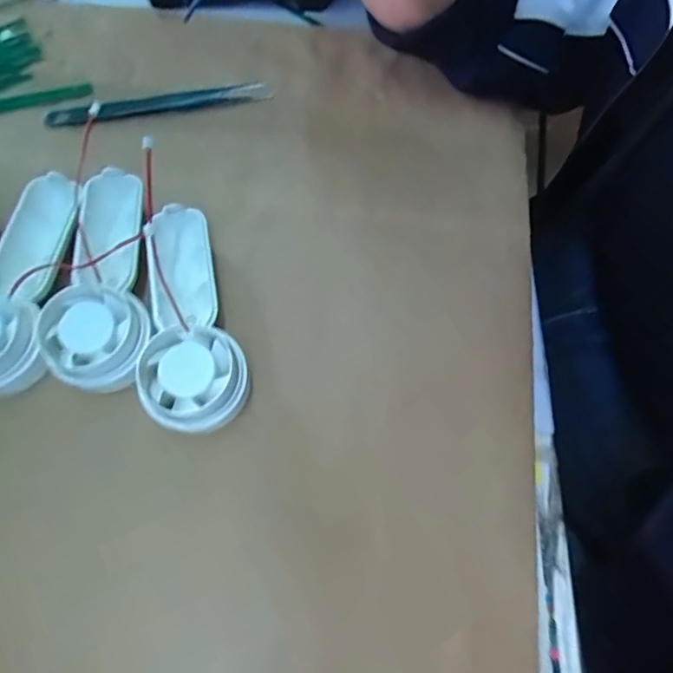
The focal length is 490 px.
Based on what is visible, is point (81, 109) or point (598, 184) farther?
point (81, 109)

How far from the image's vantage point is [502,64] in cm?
27.6

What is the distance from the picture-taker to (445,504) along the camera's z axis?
0.747 ft

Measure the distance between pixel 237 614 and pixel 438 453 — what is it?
0.378ft

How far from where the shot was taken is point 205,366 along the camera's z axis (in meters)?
0.213

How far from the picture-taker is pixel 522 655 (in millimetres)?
200

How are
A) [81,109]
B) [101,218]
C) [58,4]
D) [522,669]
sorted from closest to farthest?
[522,669] < [101,218] < [81,109] < [58,4]

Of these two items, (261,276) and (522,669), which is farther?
(261,276)

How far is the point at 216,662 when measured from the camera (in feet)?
0.686

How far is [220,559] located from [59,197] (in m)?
0.198

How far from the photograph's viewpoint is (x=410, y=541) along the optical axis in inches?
8.85

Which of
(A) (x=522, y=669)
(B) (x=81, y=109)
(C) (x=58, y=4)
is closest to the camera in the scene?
(A) (x=522, y=669)

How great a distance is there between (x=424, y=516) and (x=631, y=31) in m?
0.255

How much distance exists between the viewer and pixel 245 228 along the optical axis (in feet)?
0.875

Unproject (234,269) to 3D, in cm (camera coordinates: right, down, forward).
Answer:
(-5.3, -3.5, 25.7)

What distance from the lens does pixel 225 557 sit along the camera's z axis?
22.3cm

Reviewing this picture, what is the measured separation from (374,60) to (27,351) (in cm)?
25.6

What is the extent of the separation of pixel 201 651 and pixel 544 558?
153mm

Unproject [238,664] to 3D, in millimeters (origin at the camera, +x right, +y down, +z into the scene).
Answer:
(-42, 140, 209)

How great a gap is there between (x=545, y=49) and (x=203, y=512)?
0.298m

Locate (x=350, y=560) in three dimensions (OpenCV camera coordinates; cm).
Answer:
(0.7, 10.2, 22.5)

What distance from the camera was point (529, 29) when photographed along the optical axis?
0.264 metres
